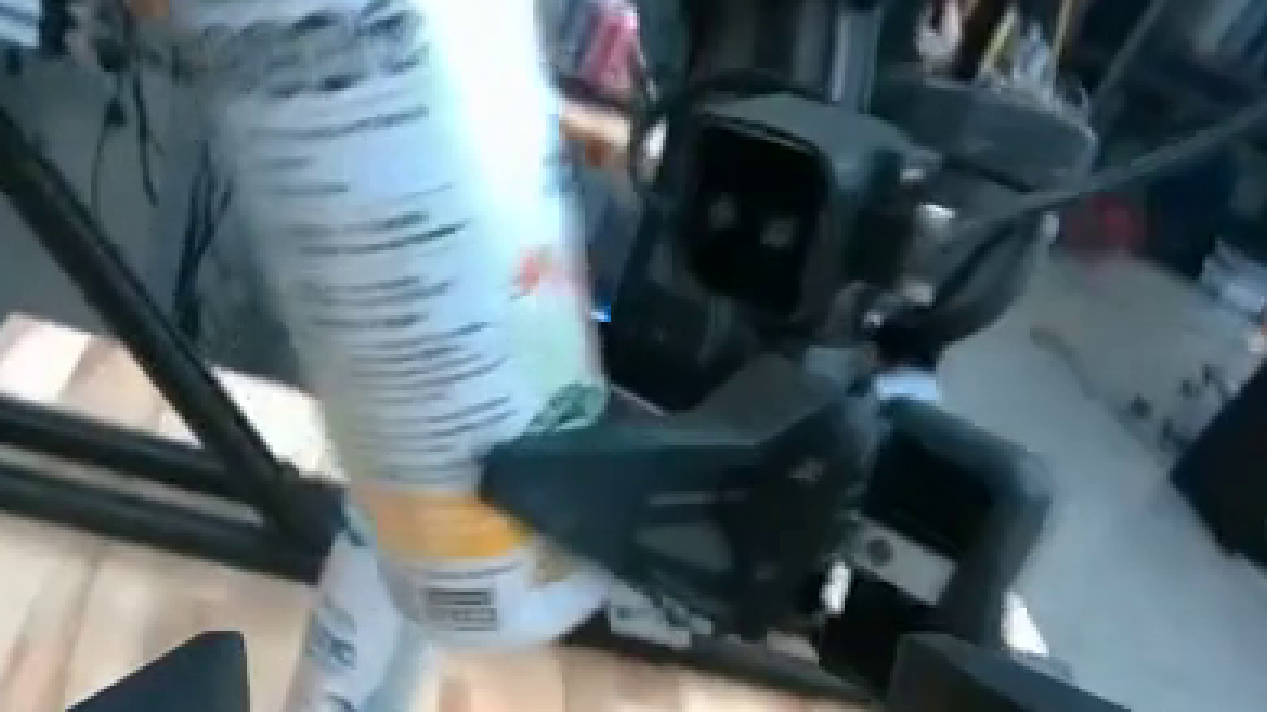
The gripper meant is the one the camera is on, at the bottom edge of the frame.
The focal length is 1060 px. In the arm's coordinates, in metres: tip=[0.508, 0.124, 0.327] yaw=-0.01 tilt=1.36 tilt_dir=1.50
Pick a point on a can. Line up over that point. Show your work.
Can: pixel (358, 30)
Going straight down, the gripper lands: below the picture
Gap right in the picture ≈ -0.044 m
Gap up in the picture ≈ 0.086 m
Picture right, in the arm's axes = (cos(yaw), sin(yaw)) = (cos(-0.01), sin(-0.01)) = (1.000, -0.010)
Picture up, in the arm's axes = (-sin(yaw), cos(yaw)) = (0.010, 1.000)
Move = gap right · picture right + gap up · picture up = -0.044 · (1.000, -0.010) + 0.086 · (0.010, 1.000) = (-0.043, 0.086) m
Target = tip + move = (0.508, 0.124) + (-0.043, 0.086) = (0.465, 0.210) m
Distance to move = √((-0.043)² + 0.086²) = 0.096 m
Lined up before moving (within 0.02 m)? 0.096 ≥ 0.02, so no
